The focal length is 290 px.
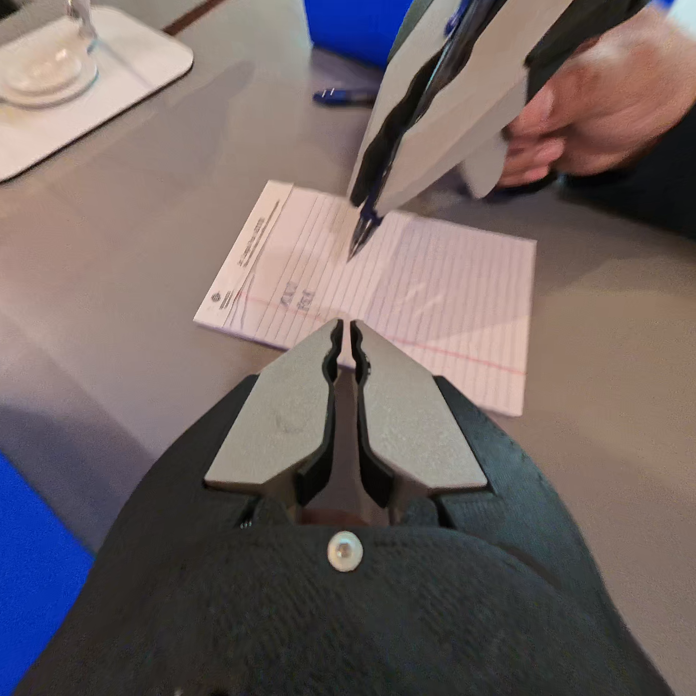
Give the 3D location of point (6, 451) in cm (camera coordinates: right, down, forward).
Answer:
(-18.9, 5.8, 16.2)

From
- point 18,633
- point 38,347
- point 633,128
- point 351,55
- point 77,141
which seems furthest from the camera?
point 351,55

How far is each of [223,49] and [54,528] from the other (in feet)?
1.38

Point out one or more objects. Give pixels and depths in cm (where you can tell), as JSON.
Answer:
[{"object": "white lined notepad", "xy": [433, 301], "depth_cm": 19.4}, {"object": "white mat", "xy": [132, 86], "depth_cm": 27.0}, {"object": "glass", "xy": [56, 56]}]

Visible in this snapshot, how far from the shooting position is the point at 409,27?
0.430 feet

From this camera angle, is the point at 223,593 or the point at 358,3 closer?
the point at 223,593

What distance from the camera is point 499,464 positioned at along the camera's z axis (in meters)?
0.07

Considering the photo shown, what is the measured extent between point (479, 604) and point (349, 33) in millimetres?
403

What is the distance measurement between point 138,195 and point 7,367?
14.7cm

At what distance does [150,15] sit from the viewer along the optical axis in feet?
1.05

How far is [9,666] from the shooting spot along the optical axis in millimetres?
125

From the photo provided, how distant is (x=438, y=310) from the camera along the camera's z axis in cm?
19.1

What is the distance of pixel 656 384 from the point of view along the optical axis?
174mm

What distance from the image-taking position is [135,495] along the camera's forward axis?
62mm

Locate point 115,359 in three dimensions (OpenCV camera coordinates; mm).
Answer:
(-144, 7, 181)

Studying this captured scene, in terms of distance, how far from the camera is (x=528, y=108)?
0.422ft

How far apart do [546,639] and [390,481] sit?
0.03 m

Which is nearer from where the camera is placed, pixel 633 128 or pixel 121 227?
pixel 633 128
